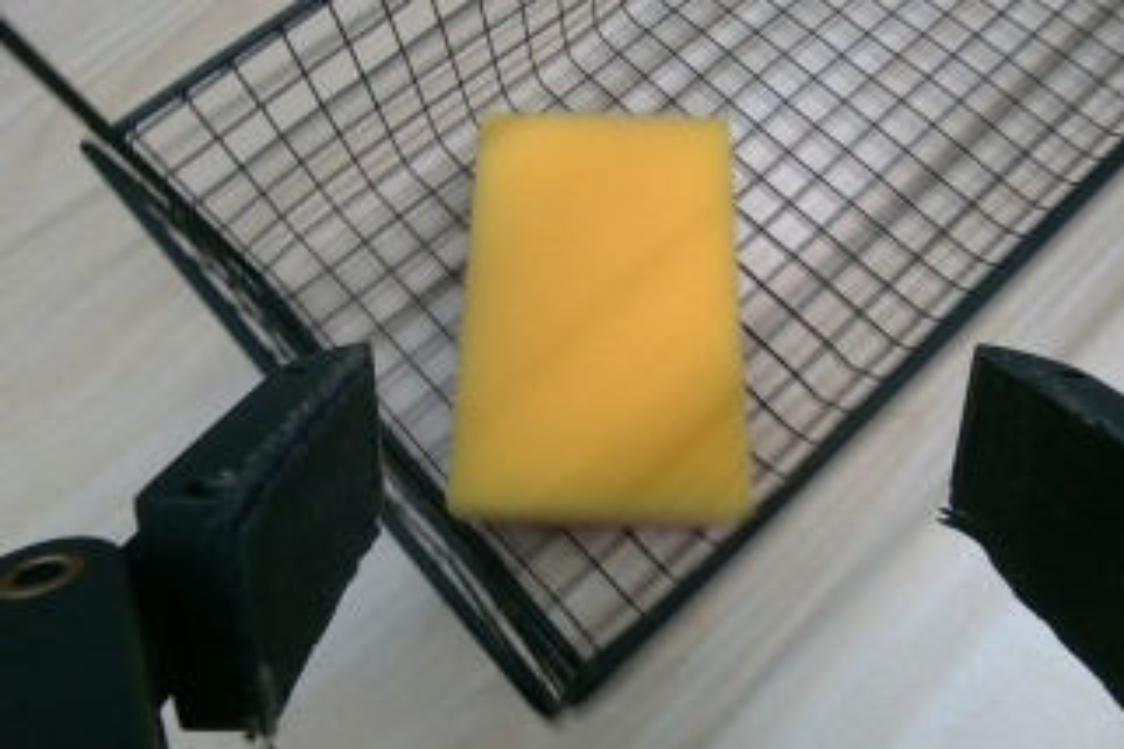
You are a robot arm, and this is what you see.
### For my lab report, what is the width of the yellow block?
67 mm

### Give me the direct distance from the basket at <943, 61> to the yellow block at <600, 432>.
173 mm

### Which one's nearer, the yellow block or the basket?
the yellow block

